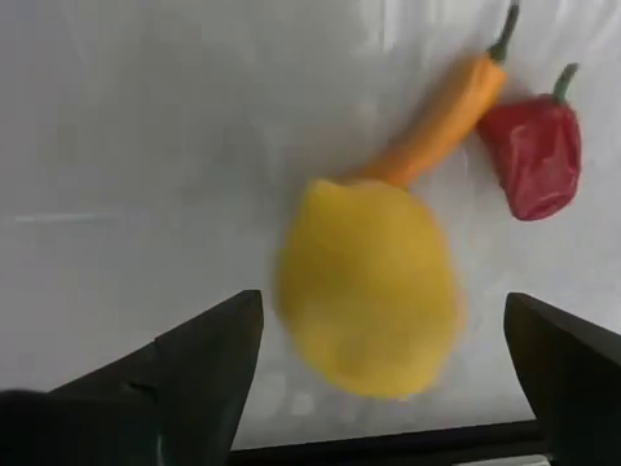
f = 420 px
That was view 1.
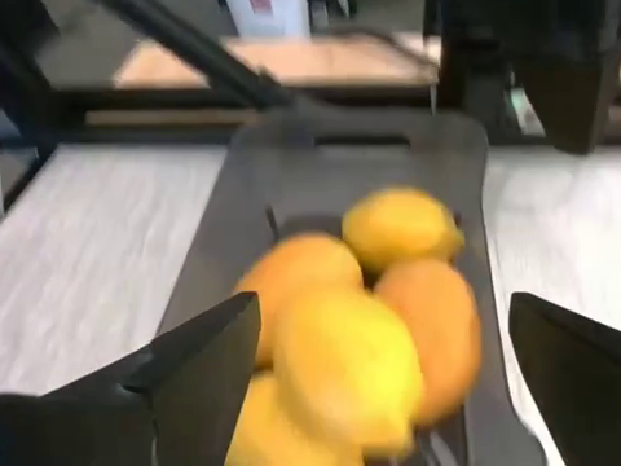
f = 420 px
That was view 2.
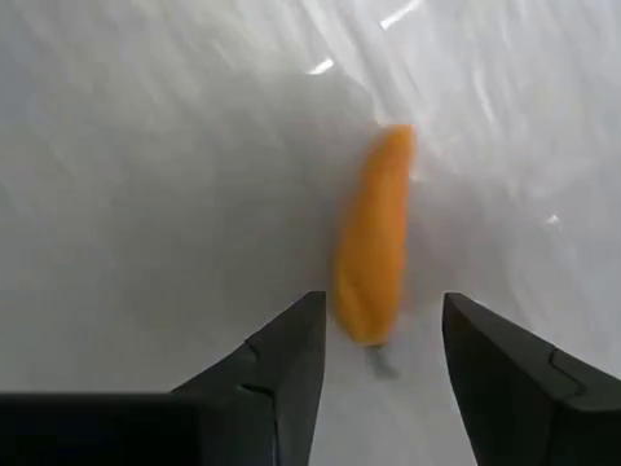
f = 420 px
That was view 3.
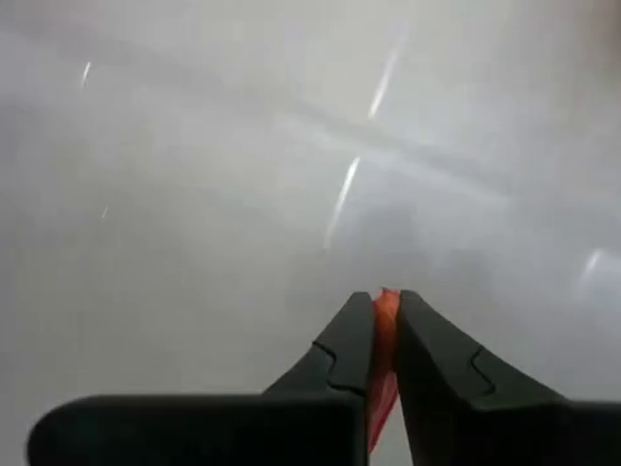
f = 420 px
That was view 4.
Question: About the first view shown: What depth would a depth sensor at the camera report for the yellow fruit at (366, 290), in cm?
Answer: about 9.9 centimeters

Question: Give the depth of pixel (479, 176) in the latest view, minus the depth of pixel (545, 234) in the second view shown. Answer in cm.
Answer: -6.7 centimeters

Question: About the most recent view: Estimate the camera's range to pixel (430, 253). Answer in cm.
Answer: about 20.2 centimeters

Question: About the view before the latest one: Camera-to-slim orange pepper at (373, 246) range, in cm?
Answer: about 10.5 centimeters

